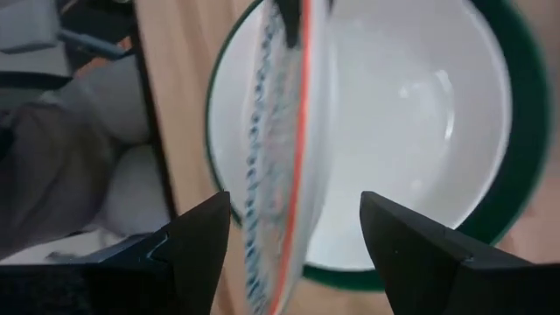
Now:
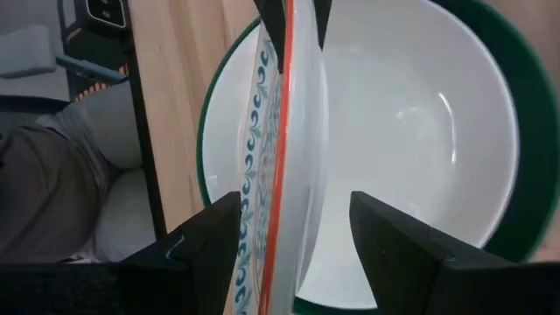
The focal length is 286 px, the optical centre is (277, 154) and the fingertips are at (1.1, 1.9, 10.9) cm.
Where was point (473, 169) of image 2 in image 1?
[466, 144]
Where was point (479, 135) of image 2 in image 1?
[472, 113]
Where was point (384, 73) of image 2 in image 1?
[386, 50]
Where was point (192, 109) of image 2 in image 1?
[198, 85]
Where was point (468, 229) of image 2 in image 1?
[459, 199]
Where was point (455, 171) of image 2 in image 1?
[449, 146]
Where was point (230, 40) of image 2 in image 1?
[235, 15]
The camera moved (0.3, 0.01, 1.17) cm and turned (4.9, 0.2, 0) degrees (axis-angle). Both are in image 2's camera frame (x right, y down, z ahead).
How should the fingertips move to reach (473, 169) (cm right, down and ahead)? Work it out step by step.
In image 1: (466, 144)
Lens distortion: small
Without the rotation = (466, 144) rotated by (-4.9, -0.2, 0) degrees = (465, 168)
Disparity in x = 465 - 473 = -8 px, too small to triangulate
Depth: about 16.0 cm
Right of the camera = (x - centre x) * depth / focal length = (473 - 277) * 16.0 / 286 = 11.0 cm
Down from the camera = (y - centre y) * depth / focal length = (169 - 154) * 16.0 / 286 = 0.8 cm
Offset = (right, down, depth) - fingertips = (11.0, 0.8, 16.0) - (1.1, 1.9, 10.9) = (9.9, -1.1, 5.1) cm
Would closing now pinch that exact spot? no
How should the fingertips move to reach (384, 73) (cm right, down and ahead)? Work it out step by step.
In image 1: (386, 50)
Lens distortion: small
Without the rotation = (386, 50) rotated by (-4.9, -0.2, 0) degrees = (382, 77)
Disparity in y = 77 - 73 = 4 px, too small to triangulate
Depth: about 20.2 cm
Right of the camera = (x - centre x) * depth / focal length = (384 - 277) * 20.2 / 286 = 7.6 cm
Down from the camera = (y - centre y) * depth / focal length = (73 - 154) * 20.2 / 286 = -5.7 cm
Offset = (right, down, depth) - fingertips = (7.6, -5.7, 20.2) - (1.1, 1.9, 10.9) = (6.5, -7.6, 9.3) cm
Would closing now pinch that exact spot? no
